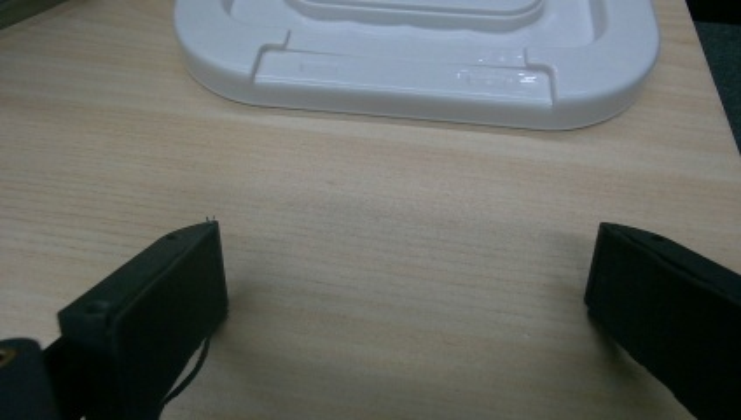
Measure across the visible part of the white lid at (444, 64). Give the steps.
Actual size ≈ 15.0 cm
Endpoints: (189, 64), (652, 64)
Size in pixels = 652 - 189 = 463 px
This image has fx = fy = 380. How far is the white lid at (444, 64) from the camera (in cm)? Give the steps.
Distance = focal length × actual size / size in pixels = 380 × 15.0 / 463 = 12.3 cm
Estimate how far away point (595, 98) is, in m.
0.12
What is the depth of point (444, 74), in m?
0.12
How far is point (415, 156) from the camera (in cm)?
11.9
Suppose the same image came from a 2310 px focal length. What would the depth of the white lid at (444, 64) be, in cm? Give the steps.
Distance = focal length × actual size / size in pixels = 2310 × 15.0 / 463 = 74.8 cm
